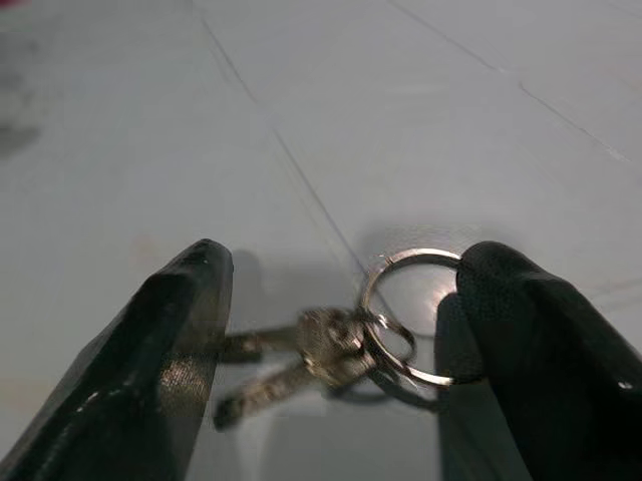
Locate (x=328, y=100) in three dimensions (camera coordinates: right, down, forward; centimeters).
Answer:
(0.2, -5.4, 16.4)

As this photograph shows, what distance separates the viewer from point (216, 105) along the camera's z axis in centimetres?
16.3

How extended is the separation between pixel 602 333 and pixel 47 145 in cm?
18.2

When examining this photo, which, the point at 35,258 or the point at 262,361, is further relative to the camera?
the point at 35,258

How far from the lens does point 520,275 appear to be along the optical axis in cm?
7.6

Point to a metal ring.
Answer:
(372, 337)

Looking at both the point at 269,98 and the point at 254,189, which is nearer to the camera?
the point at 254,189

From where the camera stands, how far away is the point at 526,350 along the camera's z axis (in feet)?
0.232

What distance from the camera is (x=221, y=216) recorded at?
124 millimetres

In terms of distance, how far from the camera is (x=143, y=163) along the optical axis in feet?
0.470

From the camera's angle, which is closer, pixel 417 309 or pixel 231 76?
pixel 417 309

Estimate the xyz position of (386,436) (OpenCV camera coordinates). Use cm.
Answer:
(1.4, 4.3, 8.6)

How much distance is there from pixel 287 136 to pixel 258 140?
1.1 centimetres

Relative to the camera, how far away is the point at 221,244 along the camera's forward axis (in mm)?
119

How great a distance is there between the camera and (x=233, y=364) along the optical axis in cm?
9.6

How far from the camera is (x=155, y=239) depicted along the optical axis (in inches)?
4.75

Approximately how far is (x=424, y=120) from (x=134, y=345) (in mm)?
129

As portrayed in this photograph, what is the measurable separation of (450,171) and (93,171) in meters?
0.124
